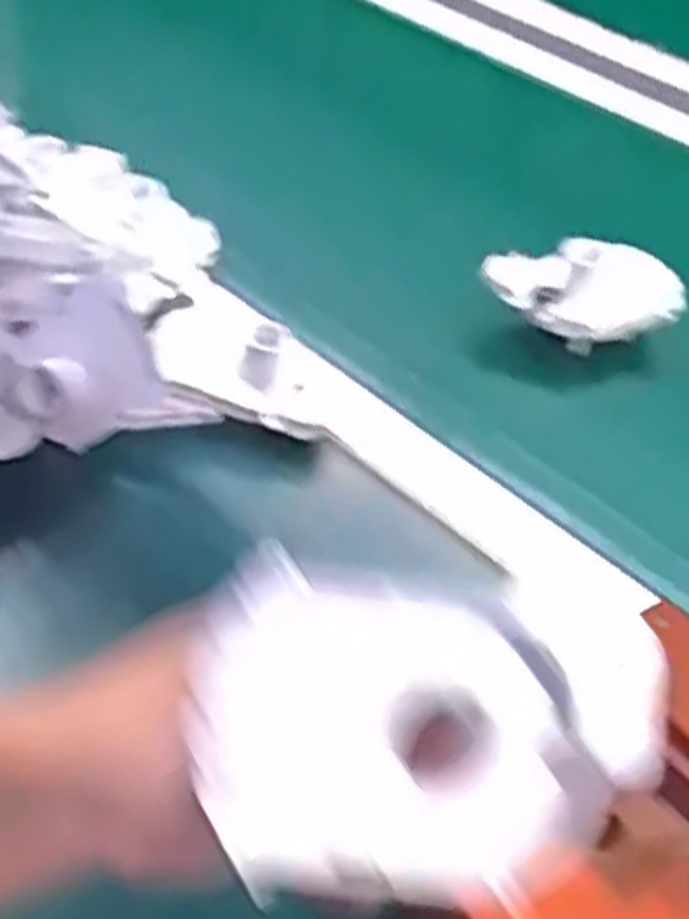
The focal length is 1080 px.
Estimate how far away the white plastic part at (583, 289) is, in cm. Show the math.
Opposite edges: (480, 267), (686, 305)
Actual span ≈ 12.1 cm
Apparent span = √((686 − 480)² + (305 − 267)²) = 209 px
Depth = focal length × actual span ÷ apparent span = 1080 × 12.1 ÷ 209 = 62.5 cm
